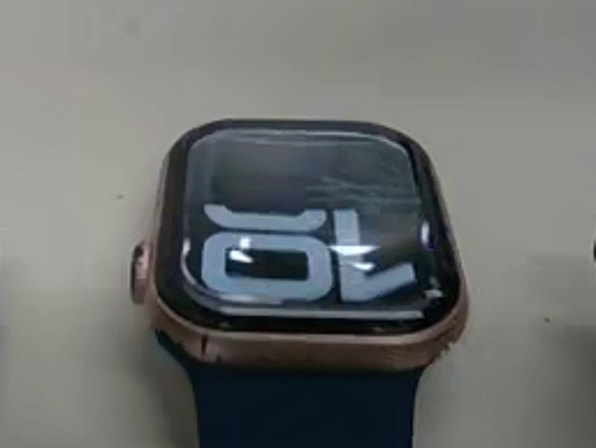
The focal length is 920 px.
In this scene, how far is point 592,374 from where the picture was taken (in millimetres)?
115

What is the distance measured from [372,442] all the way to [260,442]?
0.011 metres

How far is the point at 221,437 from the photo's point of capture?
0.089 m

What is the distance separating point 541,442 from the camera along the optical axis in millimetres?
110

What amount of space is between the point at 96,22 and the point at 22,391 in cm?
7.0

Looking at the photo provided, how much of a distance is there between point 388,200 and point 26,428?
5.0 centimetres

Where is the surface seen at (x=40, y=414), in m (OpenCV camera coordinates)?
(-0.031, 0.022, 0.107)

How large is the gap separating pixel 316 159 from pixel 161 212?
0.019 metres

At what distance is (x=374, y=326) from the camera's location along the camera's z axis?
92mm

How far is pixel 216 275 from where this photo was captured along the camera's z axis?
95mm

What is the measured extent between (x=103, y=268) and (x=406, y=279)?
0.145 feet

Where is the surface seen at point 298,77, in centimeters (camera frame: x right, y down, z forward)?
(0.0, -2.4, 14.9)

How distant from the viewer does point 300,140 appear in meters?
0.108

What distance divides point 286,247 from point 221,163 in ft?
0.046

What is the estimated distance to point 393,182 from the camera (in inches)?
4.13

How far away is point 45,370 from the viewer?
4.35 inches

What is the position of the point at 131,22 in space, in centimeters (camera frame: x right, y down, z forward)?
(-2.9, -3.5, 15.3)

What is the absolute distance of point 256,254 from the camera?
0.097 metres
